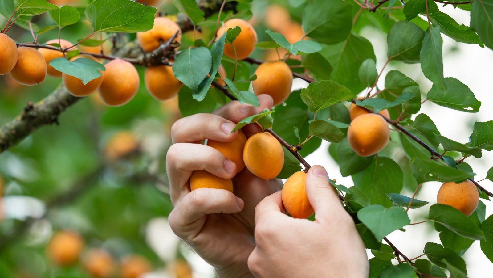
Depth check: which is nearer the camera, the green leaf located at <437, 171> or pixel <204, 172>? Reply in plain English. The nearer one is the green leaf located at <437, 171>.
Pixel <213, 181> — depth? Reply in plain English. It's 697 millimetres away.
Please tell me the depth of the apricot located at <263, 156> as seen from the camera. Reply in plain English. Maybe 639 millimetres.
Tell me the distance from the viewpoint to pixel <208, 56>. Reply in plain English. 681 millimetres or so.
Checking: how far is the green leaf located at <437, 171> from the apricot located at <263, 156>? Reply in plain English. Looks like 169 millimetres.
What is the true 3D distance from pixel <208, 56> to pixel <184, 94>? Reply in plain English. Best guess: 103 millimetres.
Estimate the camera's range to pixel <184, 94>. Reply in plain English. Somewhere near 772 millimetres.
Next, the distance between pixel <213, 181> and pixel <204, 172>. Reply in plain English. Just about 16 millimetres.
